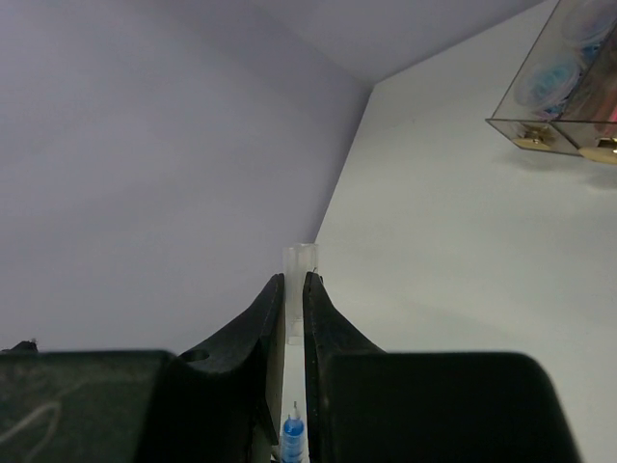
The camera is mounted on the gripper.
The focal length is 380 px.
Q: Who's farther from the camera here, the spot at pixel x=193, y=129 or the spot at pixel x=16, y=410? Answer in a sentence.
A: That would be the spot at pixel x=193, y=129.
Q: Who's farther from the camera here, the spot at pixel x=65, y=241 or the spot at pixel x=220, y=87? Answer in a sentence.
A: That would be the spot at pixel x=220, y=87.
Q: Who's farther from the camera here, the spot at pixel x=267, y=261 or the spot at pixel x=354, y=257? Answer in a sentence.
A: That would be the spot at pixel x=267, y=261.
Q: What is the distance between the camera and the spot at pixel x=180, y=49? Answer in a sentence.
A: That's 26.2 inches.
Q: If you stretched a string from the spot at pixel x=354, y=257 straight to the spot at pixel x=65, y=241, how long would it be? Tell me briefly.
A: About 18.1 inches.
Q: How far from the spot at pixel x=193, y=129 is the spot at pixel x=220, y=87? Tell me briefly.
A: Close to 3.8 inches.
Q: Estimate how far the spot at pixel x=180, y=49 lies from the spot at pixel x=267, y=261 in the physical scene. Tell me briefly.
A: Somewhere around 16.3 inches.
